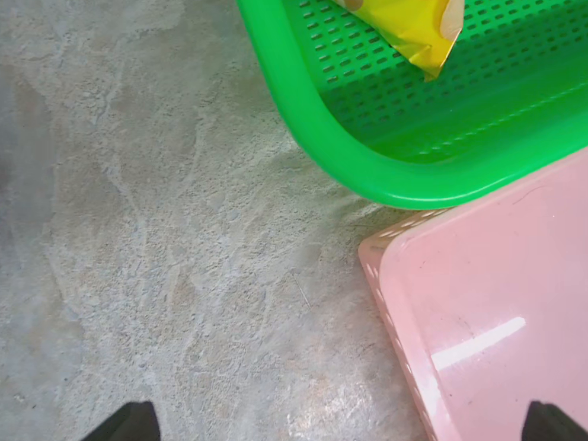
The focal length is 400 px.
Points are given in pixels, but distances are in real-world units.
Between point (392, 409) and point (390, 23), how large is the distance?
216 mm

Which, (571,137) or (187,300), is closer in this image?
(571,137)

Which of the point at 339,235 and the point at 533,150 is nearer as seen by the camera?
the point at 533,150

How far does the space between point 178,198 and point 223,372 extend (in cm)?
9.5

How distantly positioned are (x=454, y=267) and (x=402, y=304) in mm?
101

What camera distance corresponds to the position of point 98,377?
0.233 meters

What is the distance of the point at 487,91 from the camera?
0.249 m

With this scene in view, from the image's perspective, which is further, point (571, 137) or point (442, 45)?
point (442, 45)

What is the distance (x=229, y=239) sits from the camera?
23.9 cm

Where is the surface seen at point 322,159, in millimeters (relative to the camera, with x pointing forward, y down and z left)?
(149, -22, -11)

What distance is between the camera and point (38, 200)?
0.228 meters

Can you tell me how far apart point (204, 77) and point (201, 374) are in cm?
15.8

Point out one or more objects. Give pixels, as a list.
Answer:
- pink basket (379,287)

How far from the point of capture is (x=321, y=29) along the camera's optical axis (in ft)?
0.778

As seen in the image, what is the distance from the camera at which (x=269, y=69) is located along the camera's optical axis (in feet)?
0.480

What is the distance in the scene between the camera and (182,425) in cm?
23.8

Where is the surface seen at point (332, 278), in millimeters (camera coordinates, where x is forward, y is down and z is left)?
(245, 33, -25)

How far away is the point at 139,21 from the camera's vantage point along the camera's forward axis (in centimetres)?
23.0
